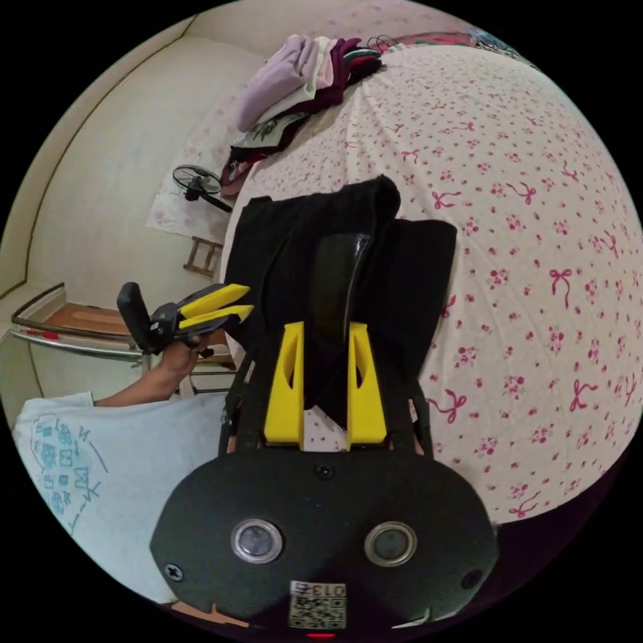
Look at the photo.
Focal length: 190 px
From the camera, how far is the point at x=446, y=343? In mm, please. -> 132
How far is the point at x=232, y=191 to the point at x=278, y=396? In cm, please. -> 195.5
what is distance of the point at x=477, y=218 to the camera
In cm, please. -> 11.6
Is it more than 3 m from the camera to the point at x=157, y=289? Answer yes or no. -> No.
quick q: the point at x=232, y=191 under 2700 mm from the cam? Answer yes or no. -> Yes.
